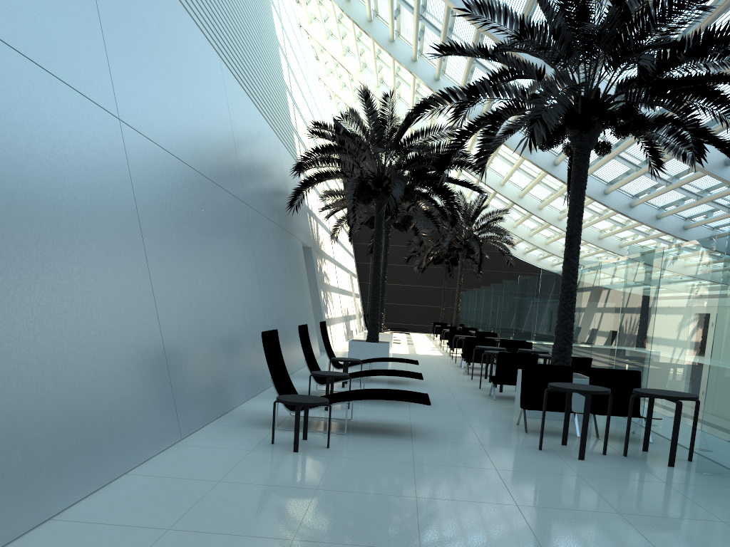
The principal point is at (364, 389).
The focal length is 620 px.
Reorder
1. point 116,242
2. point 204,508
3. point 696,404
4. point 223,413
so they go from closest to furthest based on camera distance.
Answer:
point 204,508 < point 116,242 < point 696,404 < point 223,413

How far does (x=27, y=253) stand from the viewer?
169 inches

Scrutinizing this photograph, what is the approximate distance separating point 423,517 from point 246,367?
5576mm

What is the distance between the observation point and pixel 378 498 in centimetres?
500

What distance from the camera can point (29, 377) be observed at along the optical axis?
4111 millimetres

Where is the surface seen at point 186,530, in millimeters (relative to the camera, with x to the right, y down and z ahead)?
(-1169, 925, 4068)

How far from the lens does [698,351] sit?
7731mm

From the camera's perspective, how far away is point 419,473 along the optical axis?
19.2 ft

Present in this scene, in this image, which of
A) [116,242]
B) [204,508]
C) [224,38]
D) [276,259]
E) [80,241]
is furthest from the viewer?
[276,259]

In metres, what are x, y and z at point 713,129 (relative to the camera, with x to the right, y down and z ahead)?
(7.45, -5.57, 13.30)

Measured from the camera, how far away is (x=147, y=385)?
19.4ft

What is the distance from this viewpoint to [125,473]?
5.25 meters

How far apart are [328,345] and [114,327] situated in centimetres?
780

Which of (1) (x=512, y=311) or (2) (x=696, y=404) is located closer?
(2) (x=696, y=404)

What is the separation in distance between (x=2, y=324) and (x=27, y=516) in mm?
1218

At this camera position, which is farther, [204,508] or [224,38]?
[224,38]

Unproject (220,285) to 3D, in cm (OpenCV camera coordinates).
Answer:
(-205, -148, 883)

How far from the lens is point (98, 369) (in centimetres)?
502

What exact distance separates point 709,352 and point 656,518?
3442 millimetres

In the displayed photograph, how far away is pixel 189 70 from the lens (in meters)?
8.86

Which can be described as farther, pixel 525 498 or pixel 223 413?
pixel 223 413

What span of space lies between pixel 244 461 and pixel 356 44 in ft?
73.4

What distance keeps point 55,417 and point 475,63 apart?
16987mm
